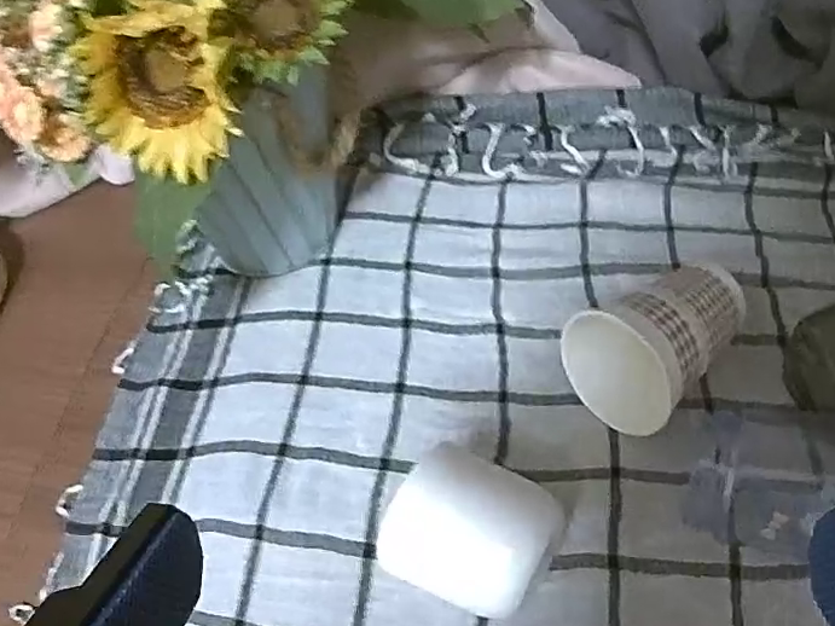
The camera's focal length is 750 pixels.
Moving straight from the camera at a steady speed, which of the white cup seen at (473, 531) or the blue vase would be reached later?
the blue vase
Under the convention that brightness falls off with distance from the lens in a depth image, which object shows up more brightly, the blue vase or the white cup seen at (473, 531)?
the white cup
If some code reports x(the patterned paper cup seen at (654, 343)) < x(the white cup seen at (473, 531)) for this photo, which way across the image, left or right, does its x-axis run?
left
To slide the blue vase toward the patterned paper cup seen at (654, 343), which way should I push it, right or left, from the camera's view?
right
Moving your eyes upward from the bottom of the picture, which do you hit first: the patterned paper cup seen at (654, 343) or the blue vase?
the patterned paper cup
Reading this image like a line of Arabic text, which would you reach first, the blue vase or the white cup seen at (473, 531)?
the white cup
